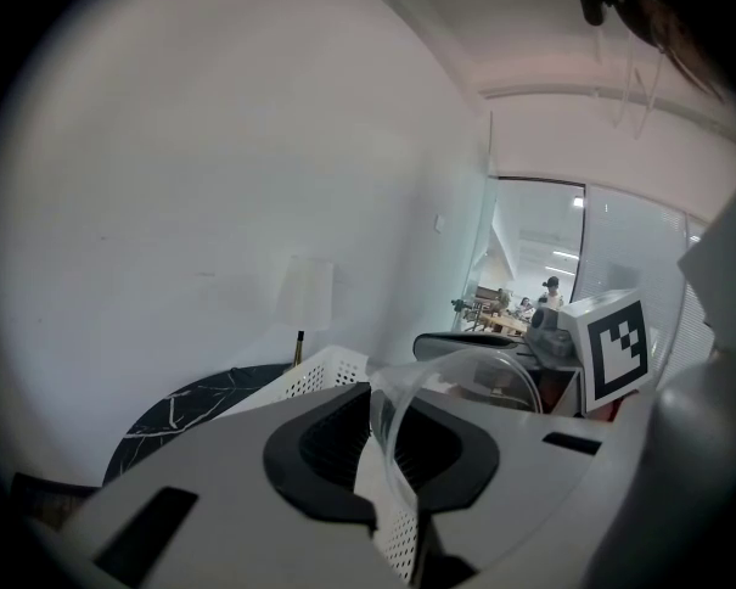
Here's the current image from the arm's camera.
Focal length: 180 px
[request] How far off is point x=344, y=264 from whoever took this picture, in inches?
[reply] It's about 26.4in away.
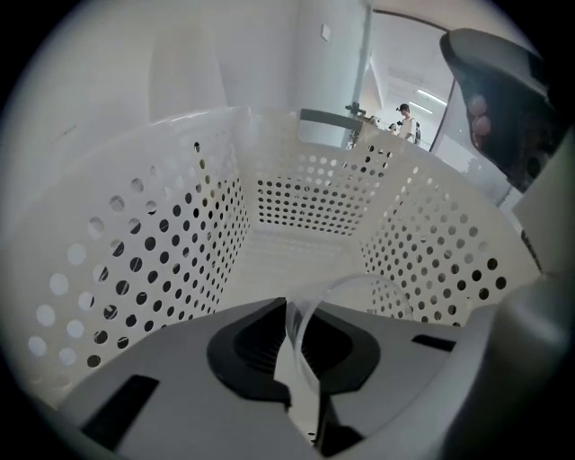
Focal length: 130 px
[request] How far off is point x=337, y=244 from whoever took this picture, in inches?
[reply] It's about 11.3in away.
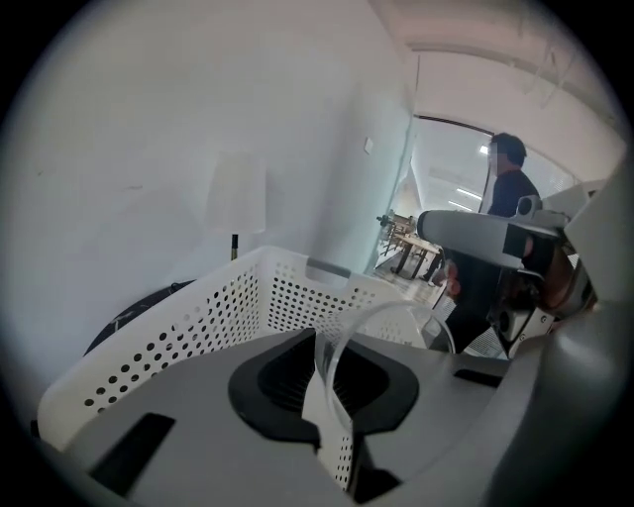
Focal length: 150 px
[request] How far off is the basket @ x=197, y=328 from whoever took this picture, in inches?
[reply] It's about 5.4in away.
